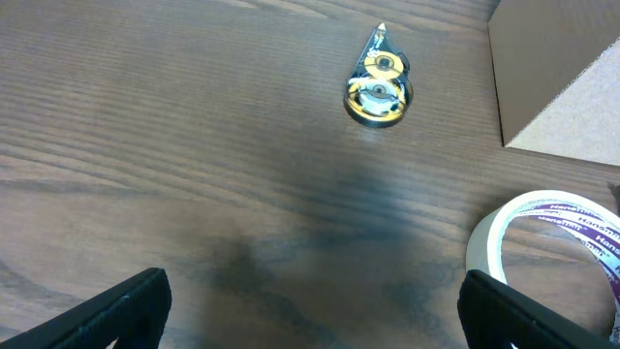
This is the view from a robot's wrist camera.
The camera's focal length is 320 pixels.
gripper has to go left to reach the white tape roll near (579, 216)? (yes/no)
no

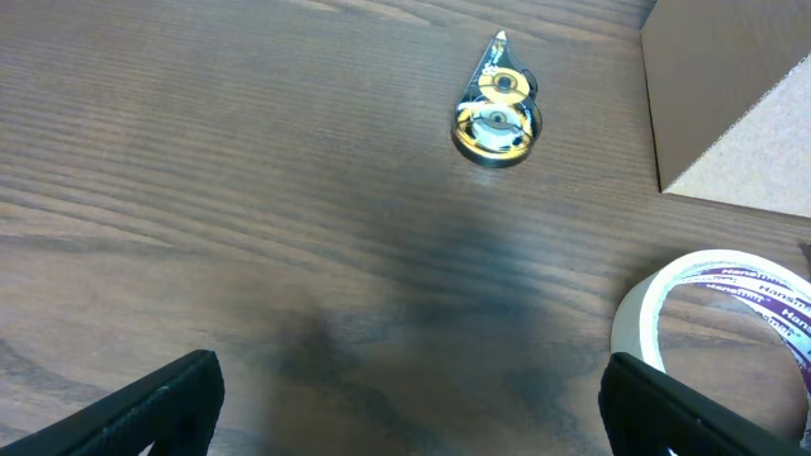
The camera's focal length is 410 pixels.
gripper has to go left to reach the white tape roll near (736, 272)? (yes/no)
no

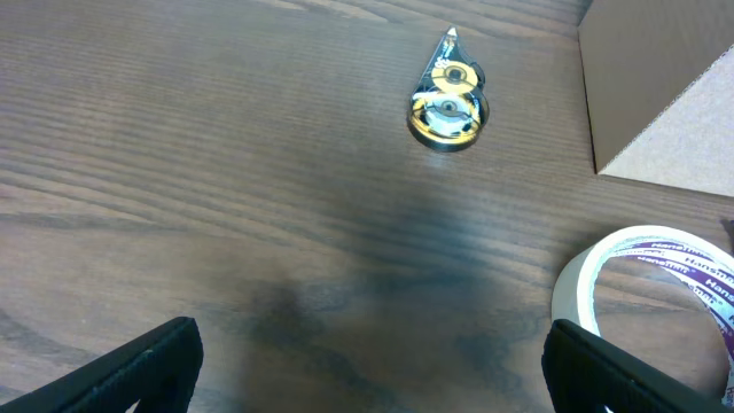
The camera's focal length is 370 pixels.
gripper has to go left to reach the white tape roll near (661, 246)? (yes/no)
no

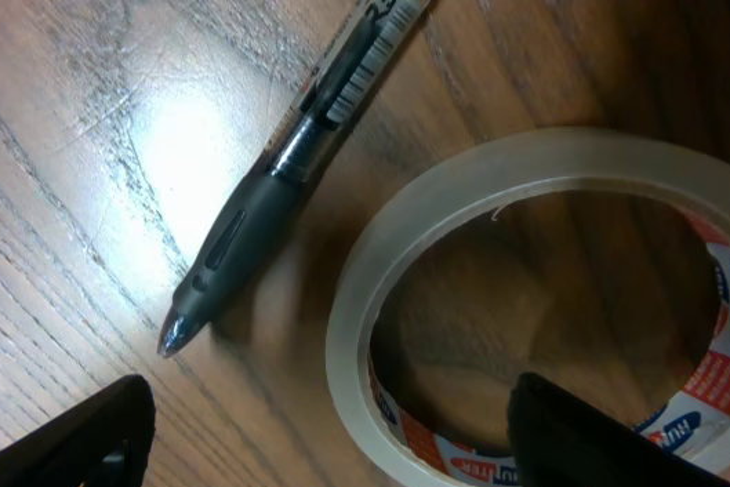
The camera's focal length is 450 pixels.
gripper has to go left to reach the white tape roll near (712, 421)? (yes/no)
no

